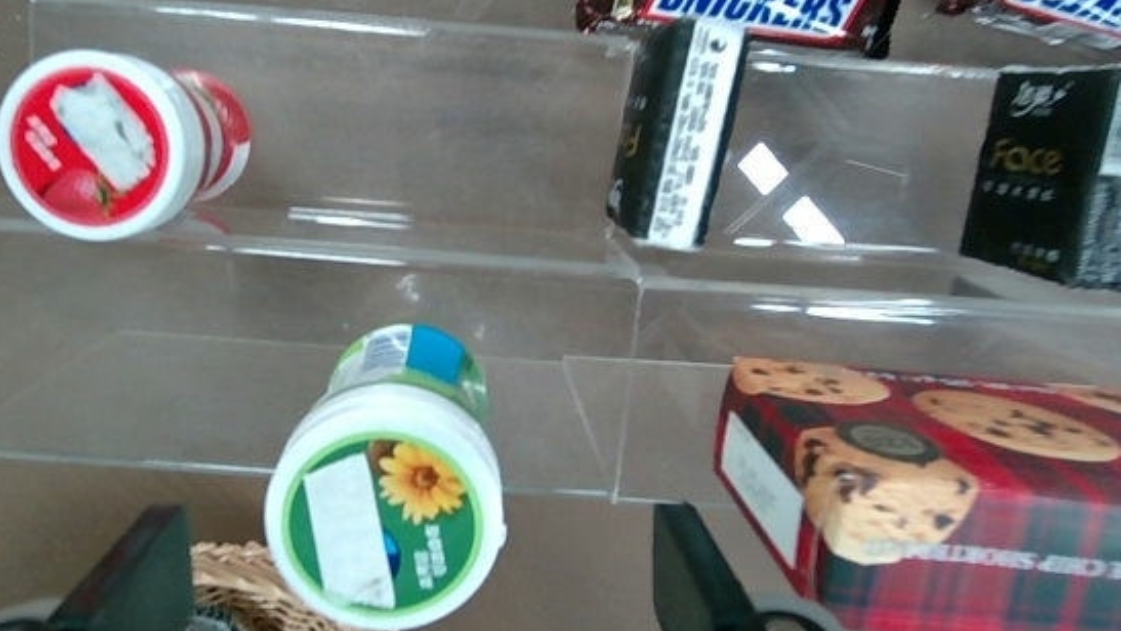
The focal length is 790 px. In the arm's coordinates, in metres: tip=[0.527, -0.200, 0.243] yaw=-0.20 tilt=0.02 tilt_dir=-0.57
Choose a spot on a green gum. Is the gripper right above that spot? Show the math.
Green gum: pixel (390, 517)
Where the gripper would land: (429, 467)
Gap right in the picture: about -0.009 m
Gap up in the picture: about -0.012 m
Picture right, in the arm's axes = (cos(yaw), sin(yaw)) = (cos(-0.20), sin(-0.20)) = (0.980, -0.199)
Picture up, in the arm's axes = (-sin(yaw), cos(yaw)) = (0.199, 0.980)
Move = gap right * picture right + gap up * picture up = -0.009 * (0.980, -0.199) + (-0.012) * (0.199, 0.980) = (-0.011, -0.010) m
Target = tip + move = (0.527, -0.200) + (-0.011, -0.010) = (0.516, -0.210) m
Length of the move = sqrt((-0.011)^2 + (-0.010)^2) = 0.015 m
Lined up (within 0.02 m)? 0.015 < 0.02, so yes
